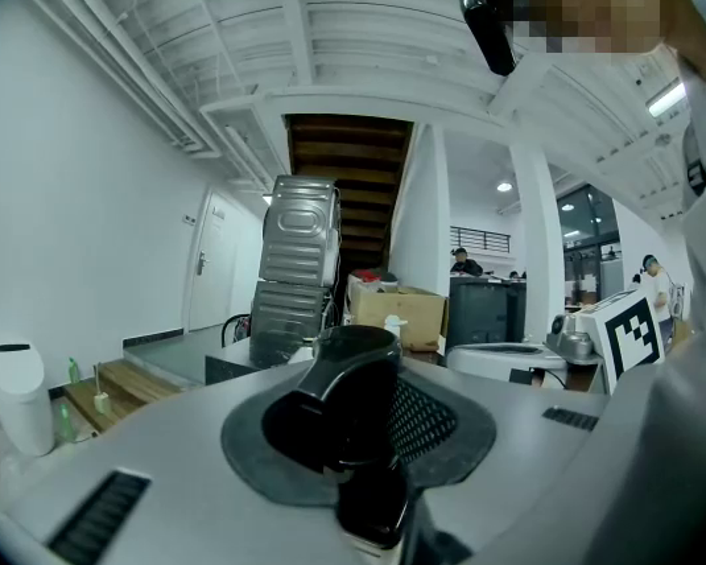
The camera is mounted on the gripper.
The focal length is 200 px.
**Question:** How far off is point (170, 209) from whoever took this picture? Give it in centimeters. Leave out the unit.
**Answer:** 167

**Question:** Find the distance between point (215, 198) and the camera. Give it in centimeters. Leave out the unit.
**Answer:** 239

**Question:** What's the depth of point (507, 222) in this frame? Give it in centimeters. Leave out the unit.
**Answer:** 500

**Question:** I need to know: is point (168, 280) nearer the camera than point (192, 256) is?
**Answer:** yep

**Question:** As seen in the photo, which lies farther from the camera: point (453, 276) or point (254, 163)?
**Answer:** point (254, 163)

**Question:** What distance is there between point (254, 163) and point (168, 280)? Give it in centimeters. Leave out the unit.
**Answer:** 178

